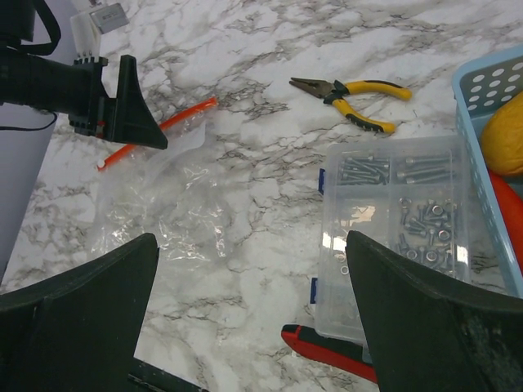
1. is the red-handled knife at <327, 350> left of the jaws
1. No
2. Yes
1.
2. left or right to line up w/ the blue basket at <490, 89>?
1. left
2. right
2.
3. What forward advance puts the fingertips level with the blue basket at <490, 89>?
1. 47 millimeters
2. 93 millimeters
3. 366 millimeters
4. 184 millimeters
4.
